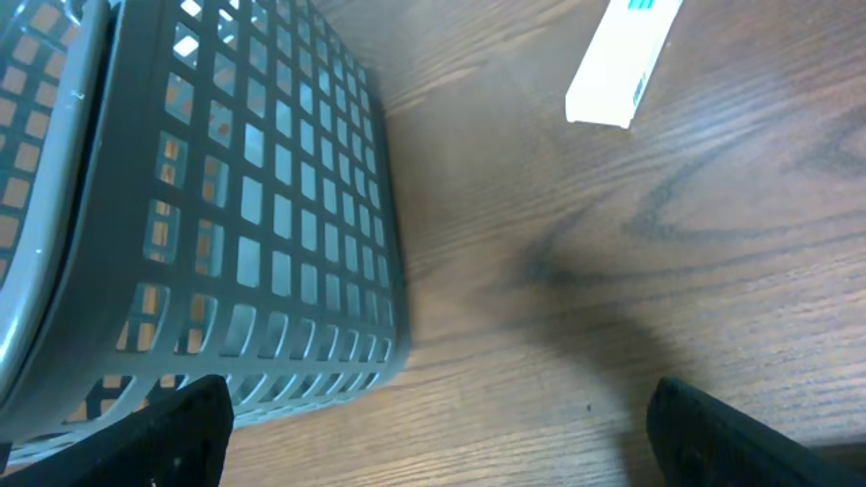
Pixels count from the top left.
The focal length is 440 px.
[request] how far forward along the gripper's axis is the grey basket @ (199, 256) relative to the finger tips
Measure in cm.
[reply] 9.5 cm
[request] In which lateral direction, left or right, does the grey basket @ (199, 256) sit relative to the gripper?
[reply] Left
